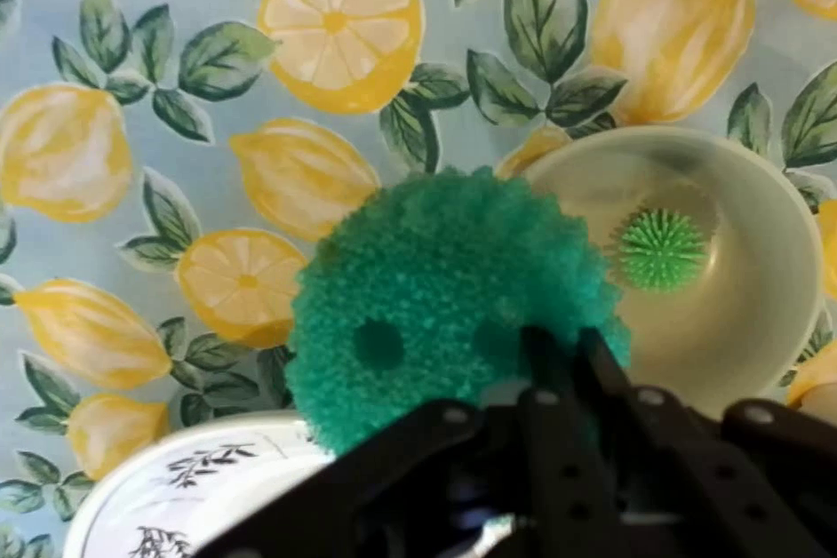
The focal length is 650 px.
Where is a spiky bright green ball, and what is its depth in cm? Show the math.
Position in the image: (660, 251)
Edges: (617, 250), (705, 250)
Size in pixels = 705 − 617 = 88 px
True size ≈ 4.3 cm
Distance from the camera = focal length × true size ÷ size in pixels = 650 × 4.3 ÷ 88 = 31.8 cm
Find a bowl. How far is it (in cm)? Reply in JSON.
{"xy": [766, 266], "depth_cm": 30.5}
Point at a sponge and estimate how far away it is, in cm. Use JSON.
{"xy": [427, 274], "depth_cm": 16.5}
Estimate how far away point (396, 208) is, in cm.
17.6
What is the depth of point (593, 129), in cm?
31.3
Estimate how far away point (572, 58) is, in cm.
30.1
